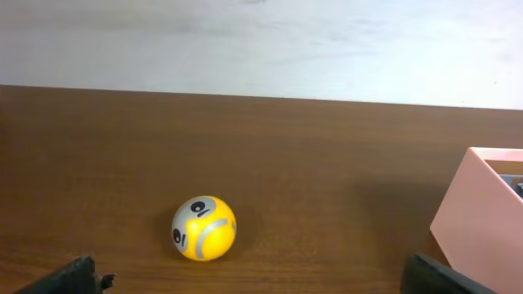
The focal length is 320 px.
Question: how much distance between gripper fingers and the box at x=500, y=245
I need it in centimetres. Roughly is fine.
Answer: 24

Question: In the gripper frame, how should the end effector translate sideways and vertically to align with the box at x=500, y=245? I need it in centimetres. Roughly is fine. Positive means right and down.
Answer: 19, 9

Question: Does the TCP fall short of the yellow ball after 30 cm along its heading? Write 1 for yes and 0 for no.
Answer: 0

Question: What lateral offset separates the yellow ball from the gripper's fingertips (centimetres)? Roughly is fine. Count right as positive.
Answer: -4

